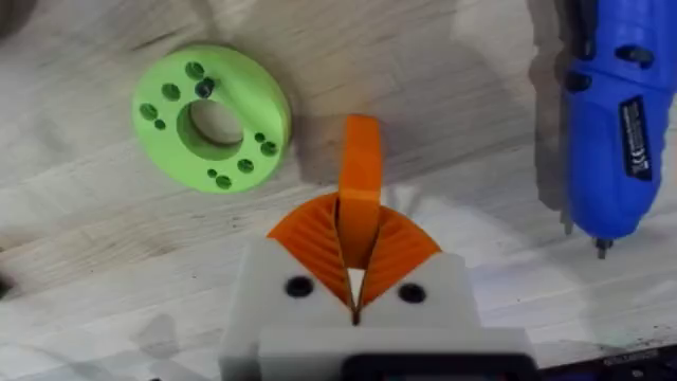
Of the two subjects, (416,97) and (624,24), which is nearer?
(624,24)

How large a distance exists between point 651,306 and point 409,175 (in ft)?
0.794

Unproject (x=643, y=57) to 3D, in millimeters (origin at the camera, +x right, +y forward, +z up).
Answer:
(136, 175, 58)

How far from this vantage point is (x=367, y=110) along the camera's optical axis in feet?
0.769

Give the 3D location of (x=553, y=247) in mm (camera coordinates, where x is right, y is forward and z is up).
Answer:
(156, 287, -46)

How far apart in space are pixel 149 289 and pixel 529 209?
0.304 m

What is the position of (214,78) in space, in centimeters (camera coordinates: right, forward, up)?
(-6.8, 20.5, 5.6)

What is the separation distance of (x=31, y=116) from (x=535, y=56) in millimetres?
305

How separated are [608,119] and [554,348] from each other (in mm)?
249

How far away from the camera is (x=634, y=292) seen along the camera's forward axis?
310 millimetres

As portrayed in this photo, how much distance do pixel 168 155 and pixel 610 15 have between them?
23.8 cm

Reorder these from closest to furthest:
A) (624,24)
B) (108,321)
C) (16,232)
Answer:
(624,24), (16,232), (108,321)

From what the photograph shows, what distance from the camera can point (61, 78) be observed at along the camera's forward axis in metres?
0.229

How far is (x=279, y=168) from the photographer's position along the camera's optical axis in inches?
10.12

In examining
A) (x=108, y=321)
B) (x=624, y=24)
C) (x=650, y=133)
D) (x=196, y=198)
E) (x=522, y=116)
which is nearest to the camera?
(x=624, y=24)

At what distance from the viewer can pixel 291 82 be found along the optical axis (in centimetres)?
22.6

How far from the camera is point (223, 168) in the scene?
23.4cm

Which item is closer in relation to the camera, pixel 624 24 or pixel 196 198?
pixel 624 24

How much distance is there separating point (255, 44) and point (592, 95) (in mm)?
177

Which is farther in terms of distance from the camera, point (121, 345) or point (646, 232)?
point (121, 345)

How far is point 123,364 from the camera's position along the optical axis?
1.250 ft

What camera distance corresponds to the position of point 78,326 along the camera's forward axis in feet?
1.152

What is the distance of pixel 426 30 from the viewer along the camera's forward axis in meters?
0.209
